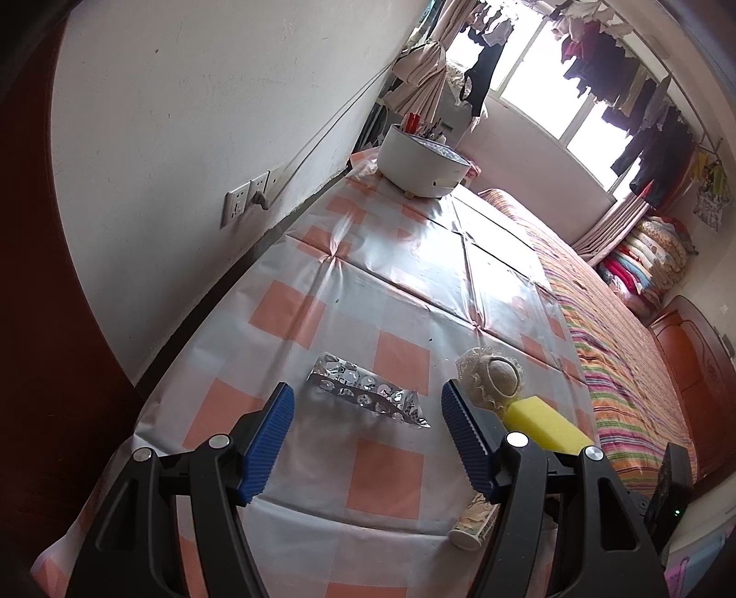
Give me the longest visible dimension of the silver foil wrapper at pixel column 368, row 391.
=> 9.2 centimetres
